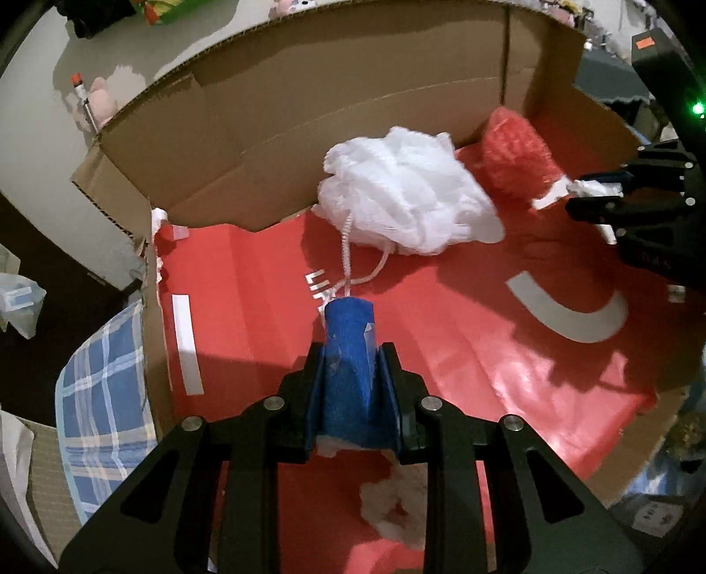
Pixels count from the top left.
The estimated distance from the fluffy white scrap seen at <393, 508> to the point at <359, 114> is 23 cm.
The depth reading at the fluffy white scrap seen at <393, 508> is 10 cm.
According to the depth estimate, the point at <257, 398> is 13 cm from the camera.
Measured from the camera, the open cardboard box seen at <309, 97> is 13 cm away.
